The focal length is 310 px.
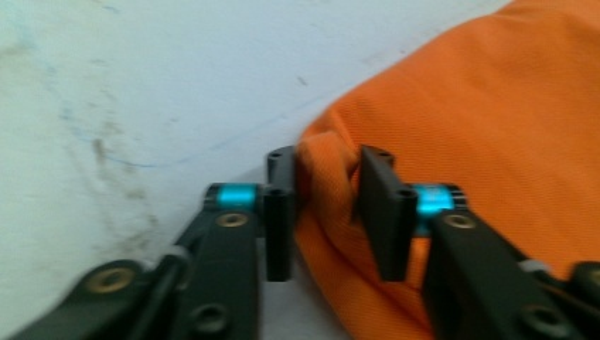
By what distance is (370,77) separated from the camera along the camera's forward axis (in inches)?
6.04

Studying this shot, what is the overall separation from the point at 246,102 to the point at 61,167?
7.0cm

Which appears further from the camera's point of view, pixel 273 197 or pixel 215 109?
pixel 215 109

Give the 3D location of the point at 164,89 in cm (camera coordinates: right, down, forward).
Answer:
(-5.6, -3.3, 12.7)

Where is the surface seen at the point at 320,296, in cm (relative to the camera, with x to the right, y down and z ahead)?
(0.6, 3.8, 9.1)

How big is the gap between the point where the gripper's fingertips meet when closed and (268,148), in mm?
27

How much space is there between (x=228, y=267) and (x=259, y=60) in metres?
0.113

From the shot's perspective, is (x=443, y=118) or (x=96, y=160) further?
(x=443, y=118)

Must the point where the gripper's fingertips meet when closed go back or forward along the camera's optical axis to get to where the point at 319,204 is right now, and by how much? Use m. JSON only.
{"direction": "back", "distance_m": 0.018}

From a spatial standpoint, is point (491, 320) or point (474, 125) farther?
point (474, 125)

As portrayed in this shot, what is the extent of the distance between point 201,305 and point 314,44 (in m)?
0.141

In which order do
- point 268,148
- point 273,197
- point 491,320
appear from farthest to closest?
point 268,148, point 273,197, point 491,320

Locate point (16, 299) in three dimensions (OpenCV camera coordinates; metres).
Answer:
(-0.077, 0.035, 0.083)

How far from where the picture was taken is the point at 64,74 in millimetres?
121

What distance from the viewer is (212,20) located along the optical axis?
6.03 inches

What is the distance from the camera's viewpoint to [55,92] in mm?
117

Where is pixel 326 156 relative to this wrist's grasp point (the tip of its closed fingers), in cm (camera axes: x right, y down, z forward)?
(-0.2, -0.6, -1.6)

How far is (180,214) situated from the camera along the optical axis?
103mm

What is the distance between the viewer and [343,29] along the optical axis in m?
0.169

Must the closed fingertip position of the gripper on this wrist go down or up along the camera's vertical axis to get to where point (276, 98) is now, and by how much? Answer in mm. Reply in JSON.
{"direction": "up", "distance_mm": 33}

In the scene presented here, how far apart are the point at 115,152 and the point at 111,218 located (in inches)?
1.00

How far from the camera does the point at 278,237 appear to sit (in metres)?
0.075

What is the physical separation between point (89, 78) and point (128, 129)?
1.20 inches

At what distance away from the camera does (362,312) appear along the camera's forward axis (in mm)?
84

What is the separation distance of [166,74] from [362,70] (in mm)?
93

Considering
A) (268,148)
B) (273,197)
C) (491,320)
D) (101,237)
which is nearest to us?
(491,320)

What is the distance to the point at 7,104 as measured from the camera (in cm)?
11.1
